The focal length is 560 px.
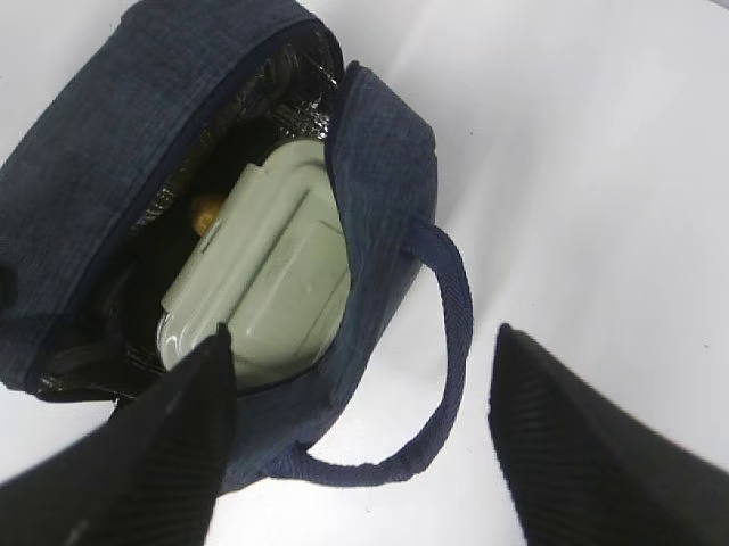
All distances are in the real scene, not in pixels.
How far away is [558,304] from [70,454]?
0.363 meters

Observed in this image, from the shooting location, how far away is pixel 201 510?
0.326 ft

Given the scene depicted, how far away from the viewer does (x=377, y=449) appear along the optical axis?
0.392 m

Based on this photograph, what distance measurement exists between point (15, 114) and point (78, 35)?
7.7 centimetres

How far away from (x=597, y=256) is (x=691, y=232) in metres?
0.066

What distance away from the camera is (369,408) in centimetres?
39.6

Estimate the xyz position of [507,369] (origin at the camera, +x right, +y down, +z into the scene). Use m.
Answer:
(0.027, 0.023, 0.108)

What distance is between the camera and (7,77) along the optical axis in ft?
1.430

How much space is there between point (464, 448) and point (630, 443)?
33.2 cm

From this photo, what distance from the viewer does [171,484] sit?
8.5cm

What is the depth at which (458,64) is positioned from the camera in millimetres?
415

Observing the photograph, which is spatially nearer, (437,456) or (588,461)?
(588,461)

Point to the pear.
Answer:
(206, 212)

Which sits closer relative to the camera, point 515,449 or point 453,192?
point 515,449

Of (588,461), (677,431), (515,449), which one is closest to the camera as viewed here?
(588,461)

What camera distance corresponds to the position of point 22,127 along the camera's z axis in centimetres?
43.1

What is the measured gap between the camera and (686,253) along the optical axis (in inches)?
15.43

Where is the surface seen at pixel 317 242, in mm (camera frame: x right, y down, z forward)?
(-25, -5, 278)
